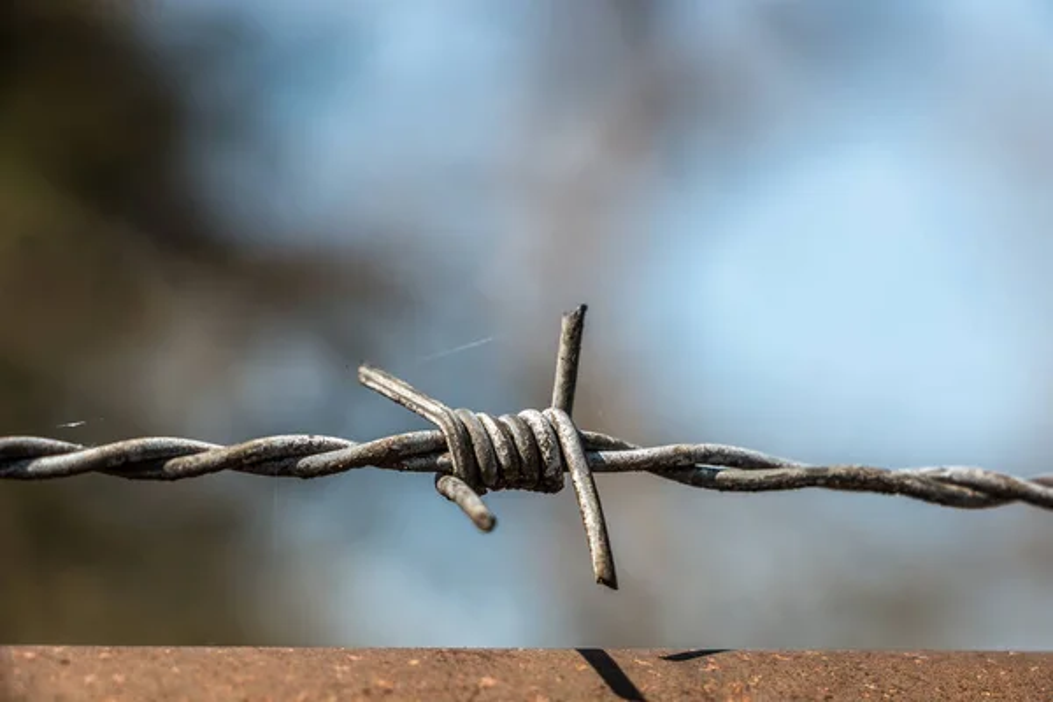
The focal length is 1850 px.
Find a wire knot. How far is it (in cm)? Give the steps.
Pixel: (513, 446)
Opposite edges: (362, 365), (604, 520)
Apparent size = √((604 - 362)² + (520 - 365)²) = 287 px
Real size ≈ 3.2 cm
Distance from the camera = focal length × real size / apparent size = 1850 × 3.2 / 287 = 20.6 cm
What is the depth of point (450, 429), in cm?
20.5
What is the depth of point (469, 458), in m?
0.205
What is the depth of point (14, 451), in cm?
19.9
